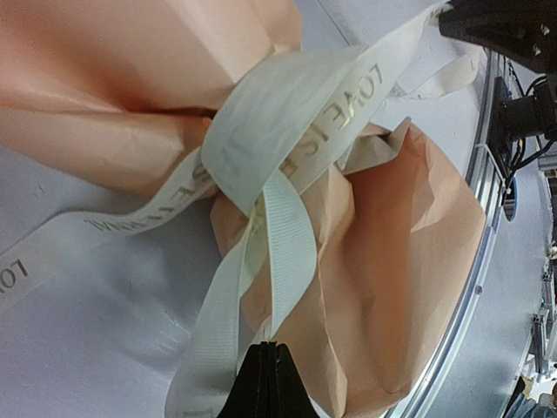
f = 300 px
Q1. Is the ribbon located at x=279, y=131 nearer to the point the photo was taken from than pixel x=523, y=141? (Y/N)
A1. Y

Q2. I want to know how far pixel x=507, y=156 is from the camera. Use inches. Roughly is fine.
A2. around 13 in

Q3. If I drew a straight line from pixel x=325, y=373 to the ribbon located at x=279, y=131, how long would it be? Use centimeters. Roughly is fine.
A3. around 9 cm

